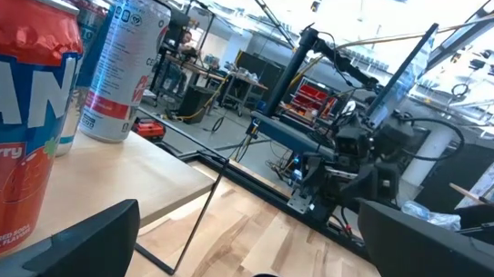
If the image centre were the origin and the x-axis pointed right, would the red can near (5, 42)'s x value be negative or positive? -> Negative.
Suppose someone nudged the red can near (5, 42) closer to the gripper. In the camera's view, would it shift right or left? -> Right.
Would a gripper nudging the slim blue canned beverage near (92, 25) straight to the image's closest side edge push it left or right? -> Left.
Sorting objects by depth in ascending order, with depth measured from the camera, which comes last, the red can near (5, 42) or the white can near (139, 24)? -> The white can.
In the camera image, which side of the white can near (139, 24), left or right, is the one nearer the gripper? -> Right.
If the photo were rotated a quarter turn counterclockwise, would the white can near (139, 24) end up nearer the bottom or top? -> Bottom.
